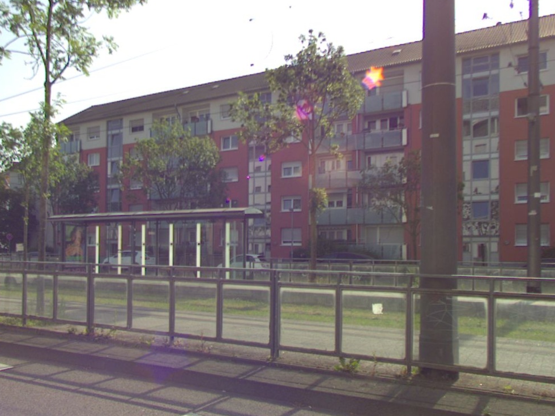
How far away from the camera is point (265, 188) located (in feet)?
164

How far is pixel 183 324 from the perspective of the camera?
8.67 meters

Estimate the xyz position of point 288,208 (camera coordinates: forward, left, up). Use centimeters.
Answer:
(4570, -73, -7)

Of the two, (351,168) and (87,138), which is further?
(87,138)

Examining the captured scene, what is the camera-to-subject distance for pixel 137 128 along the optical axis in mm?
52803

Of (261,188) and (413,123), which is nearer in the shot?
(413,123)

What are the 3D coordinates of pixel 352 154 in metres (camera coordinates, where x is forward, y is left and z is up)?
(43.26, -5.29, 3.81)

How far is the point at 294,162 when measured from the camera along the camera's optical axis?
45282mm

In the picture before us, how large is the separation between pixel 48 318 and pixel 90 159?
50013 mm

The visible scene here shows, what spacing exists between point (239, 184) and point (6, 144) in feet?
81.3

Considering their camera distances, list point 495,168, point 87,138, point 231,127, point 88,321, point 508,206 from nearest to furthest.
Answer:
point 88,321 → point 508,206 → point 495,168 → point 231,127 → point 87,138

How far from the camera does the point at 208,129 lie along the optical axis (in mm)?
49001

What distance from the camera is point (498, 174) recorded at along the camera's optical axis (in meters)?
39.0

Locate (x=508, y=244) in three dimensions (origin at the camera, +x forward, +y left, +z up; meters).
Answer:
(38.34, -14.20, -2.34)

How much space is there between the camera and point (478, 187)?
42353mm

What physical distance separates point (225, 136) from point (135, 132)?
409 inches

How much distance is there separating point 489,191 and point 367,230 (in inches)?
365

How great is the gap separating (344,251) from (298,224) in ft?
17.4

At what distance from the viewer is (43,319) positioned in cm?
774

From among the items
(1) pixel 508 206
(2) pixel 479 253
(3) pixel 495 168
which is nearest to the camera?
(1) pixel 508 206

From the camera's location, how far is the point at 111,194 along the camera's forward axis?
179 feet

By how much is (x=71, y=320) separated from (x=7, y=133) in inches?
811

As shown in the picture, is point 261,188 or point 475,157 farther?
point 261,188
